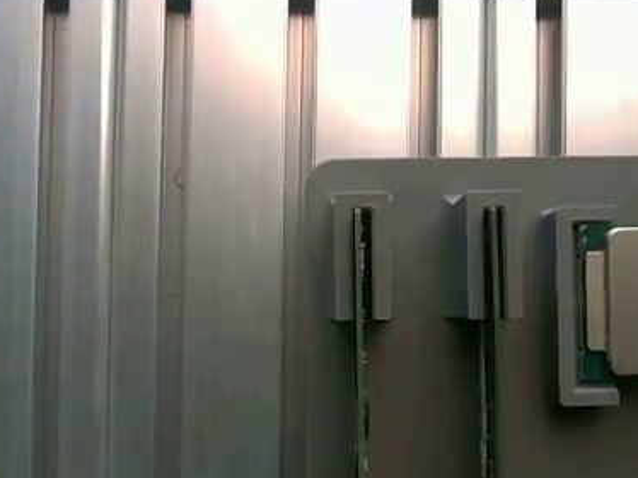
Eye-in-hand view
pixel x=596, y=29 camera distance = 22.0 cm
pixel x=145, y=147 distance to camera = 21.7 cm
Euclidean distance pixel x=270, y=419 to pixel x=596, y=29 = 16.2 cm
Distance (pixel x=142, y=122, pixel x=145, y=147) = 0.8 cm
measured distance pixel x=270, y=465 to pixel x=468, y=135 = 12.1 cm
